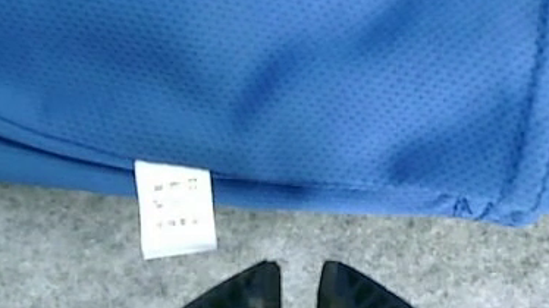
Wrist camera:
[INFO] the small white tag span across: 14 mm
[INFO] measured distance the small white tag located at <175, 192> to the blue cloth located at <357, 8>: 51 mm
